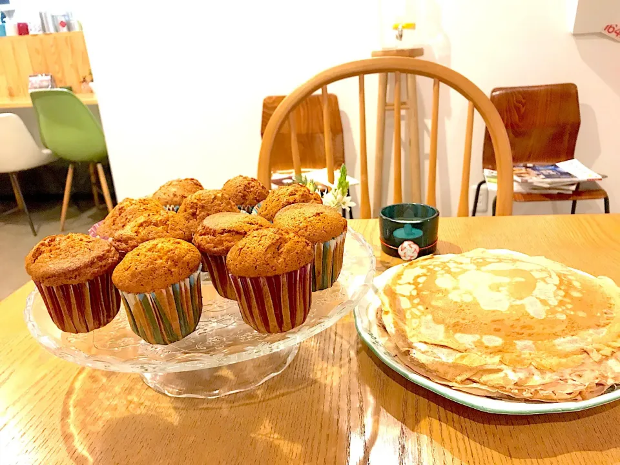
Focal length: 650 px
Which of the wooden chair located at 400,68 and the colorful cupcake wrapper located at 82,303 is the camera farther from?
the wooden chair
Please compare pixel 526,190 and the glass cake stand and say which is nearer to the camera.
the glass cake stand
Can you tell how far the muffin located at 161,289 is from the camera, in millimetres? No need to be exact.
about 509 mm
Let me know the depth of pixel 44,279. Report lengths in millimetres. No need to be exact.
about 517 mm
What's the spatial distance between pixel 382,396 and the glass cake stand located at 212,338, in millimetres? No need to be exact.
about 145 mm
